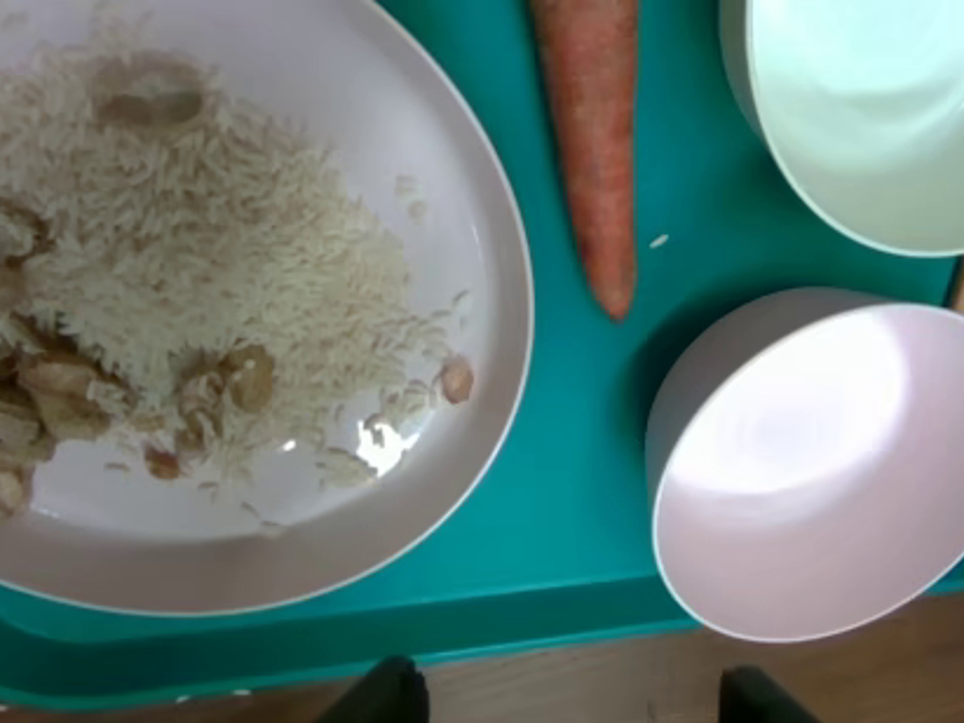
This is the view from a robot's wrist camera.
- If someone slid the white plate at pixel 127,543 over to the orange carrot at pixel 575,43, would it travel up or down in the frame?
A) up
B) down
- A) up
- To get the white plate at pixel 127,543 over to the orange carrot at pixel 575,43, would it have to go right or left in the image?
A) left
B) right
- B) right
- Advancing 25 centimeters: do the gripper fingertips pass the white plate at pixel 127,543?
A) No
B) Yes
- B) Yes
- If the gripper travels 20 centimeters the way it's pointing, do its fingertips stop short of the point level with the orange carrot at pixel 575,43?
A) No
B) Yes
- A) No
